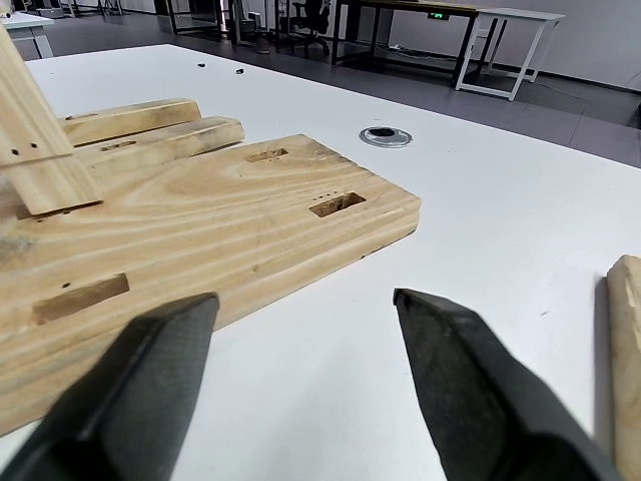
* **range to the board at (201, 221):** 6.8 inches
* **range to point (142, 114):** 11.2 inches
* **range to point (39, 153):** 6.1 inches
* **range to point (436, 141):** 12.5 inches
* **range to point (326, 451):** 4.5 inches
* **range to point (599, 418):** 5.0 inches
